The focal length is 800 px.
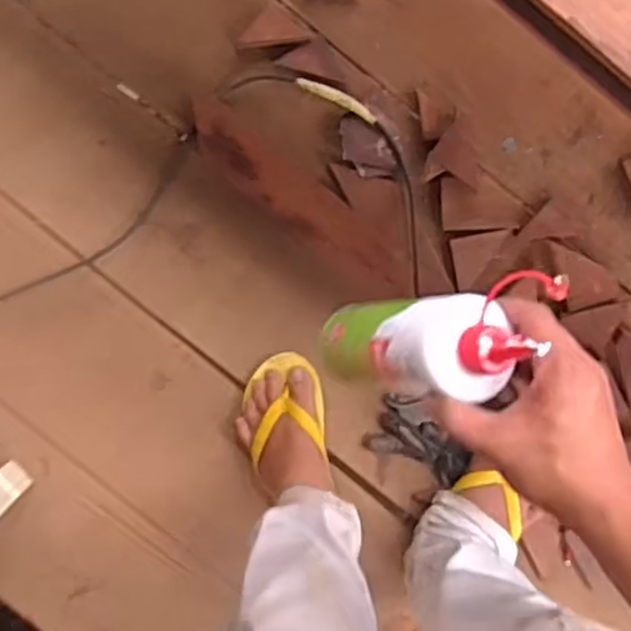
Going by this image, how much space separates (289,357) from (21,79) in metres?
0.45

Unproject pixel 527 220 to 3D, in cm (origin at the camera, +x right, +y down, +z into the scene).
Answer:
(25.3, -11.6, 95.9)

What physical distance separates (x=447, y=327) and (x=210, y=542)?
616 millimetres

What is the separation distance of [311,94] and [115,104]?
0.23 m

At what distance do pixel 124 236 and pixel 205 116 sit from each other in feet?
0.57

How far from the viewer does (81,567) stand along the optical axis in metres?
1.03

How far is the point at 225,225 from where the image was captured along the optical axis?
0.94m

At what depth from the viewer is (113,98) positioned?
2.995 ft

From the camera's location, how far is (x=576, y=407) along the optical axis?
467mm

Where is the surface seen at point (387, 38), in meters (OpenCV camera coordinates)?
(0.084, -0.327, 0.917)

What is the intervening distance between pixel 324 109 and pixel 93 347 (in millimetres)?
399

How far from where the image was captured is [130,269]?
37.77 inches

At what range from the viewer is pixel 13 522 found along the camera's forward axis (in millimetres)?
1015

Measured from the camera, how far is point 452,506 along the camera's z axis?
0.96 metres

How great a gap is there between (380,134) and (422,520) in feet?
1.51

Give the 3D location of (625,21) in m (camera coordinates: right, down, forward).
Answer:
(0.174, -0.166, 0.441)

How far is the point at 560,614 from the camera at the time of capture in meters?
0.68

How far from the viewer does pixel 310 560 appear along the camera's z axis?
0.80 m
